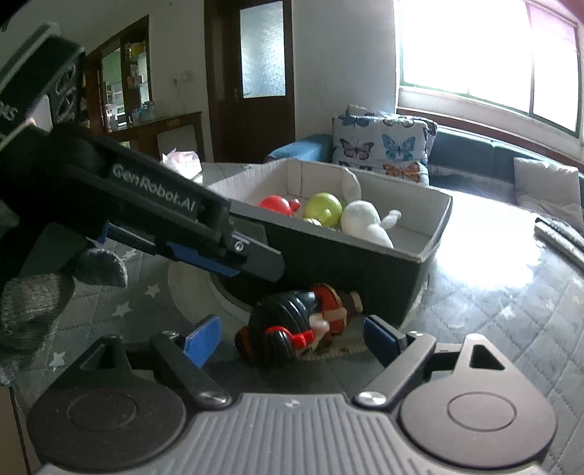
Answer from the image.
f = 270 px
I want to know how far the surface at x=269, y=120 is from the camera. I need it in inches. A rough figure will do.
88
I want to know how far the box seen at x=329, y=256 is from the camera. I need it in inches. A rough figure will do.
9
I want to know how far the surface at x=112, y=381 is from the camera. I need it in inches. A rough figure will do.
2
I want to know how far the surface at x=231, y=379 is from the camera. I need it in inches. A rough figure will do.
7
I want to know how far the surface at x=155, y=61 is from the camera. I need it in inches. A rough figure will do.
82
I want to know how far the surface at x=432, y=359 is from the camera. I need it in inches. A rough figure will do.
3
